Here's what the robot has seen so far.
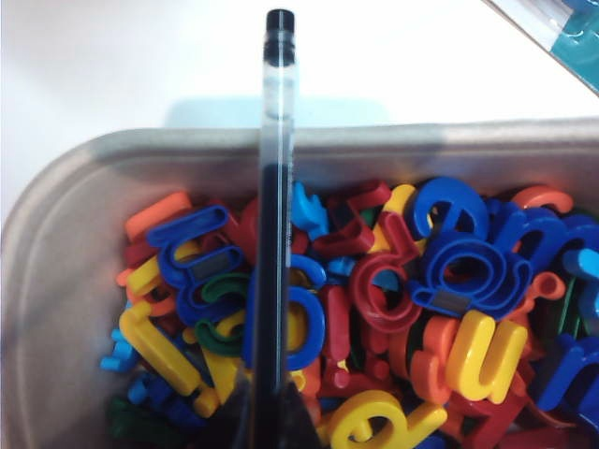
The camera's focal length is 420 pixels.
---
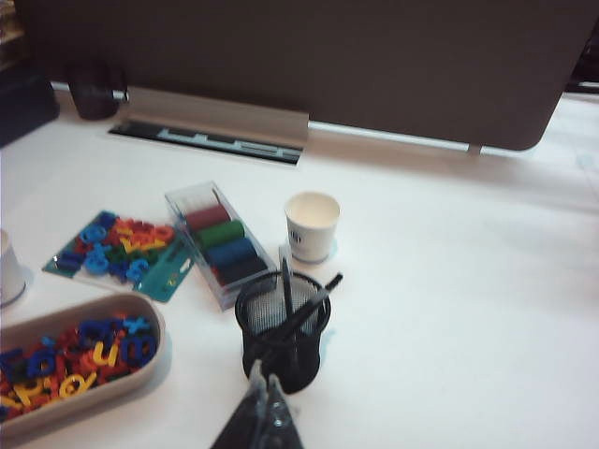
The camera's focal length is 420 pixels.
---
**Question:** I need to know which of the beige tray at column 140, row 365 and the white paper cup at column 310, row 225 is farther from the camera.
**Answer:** The white paper cup.

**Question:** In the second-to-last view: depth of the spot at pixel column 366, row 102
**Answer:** 15.2 centimeters.

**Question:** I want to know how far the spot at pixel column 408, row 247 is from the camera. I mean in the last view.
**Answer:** 61.4 centimeters.

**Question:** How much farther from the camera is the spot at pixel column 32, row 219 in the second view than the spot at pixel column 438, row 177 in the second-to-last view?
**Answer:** 50.1 centimeters.

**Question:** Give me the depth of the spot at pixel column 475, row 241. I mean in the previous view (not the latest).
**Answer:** 11.1 centimeters.

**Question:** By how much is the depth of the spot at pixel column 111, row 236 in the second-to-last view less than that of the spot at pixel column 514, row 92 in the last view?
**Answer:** 58.7 centimeters.

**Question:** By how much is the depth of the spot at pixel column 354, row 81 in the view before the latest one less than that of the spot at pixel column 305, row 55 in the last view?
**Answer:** 60.2 centimeters.

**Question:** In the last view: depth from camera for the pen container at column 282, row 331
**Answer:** 42.2 centimeters.

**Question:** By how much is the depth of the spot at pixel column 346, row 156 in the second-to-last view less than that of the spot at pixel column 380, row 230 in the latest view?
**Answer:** 53.4 centimeters.

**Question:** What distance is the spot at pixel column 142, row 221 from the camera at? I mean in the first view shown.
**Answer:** 13.0 centimeters.

